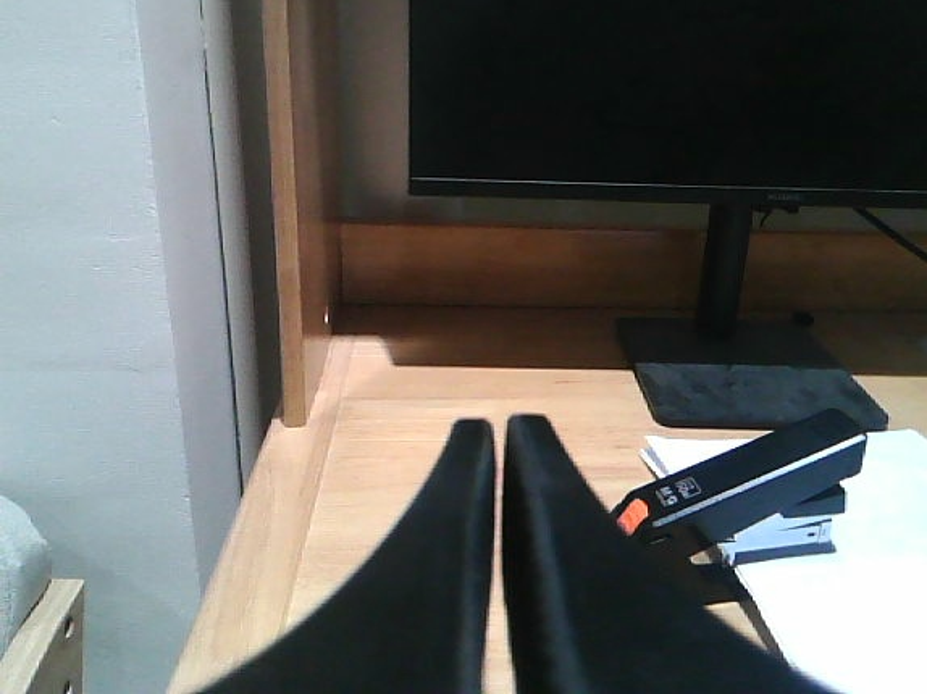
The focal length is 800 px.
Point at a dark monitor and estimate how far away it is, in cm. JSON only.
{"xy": [737, 68], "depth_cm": 54.4}
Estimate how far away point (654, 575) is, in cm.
7.7
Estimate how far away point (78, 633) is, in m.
0.527
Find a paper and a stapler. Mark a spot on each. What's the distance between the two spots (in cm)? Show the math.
Paper: pixel (921, 604), depth ~ 39.4 cm
Stapler: pixel (759, 501), depth ~ 40.5 cm
Difference in the image plane ~ 8.9 cm
Depth difference = 40.5 - 39.4 = 1.1 cm
Straight-line distance = sqrt(difference in the image plane**2 + depth difference**2) = sqrt(8.9**2 + 1.1**2) = 9.0 cm
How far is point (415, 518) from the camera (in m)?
0.087
